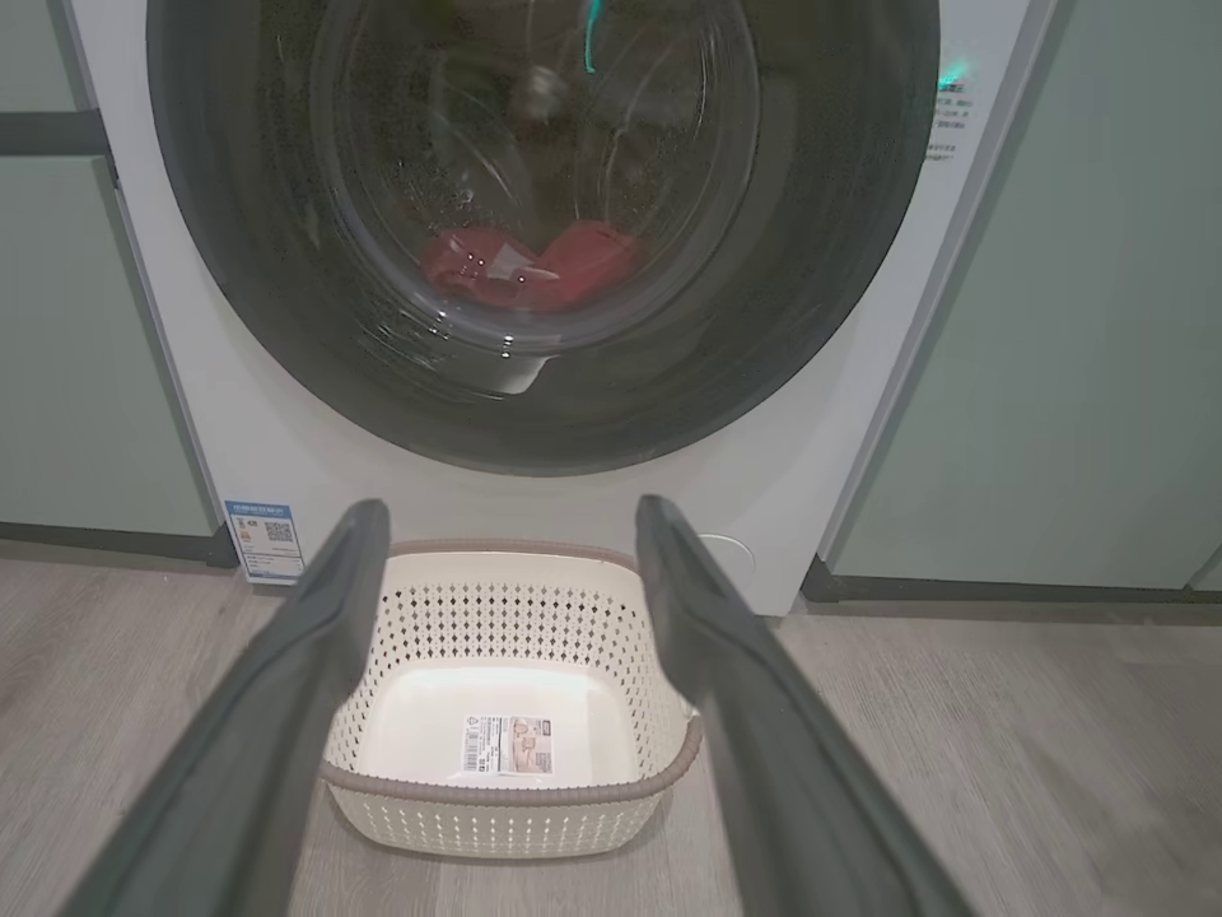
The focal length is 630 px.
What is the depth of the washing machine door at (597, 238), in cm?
44.7
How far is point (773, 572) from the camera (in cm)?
68.0
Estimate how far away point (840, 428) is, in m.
0.564
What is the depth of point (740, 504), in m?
0.622
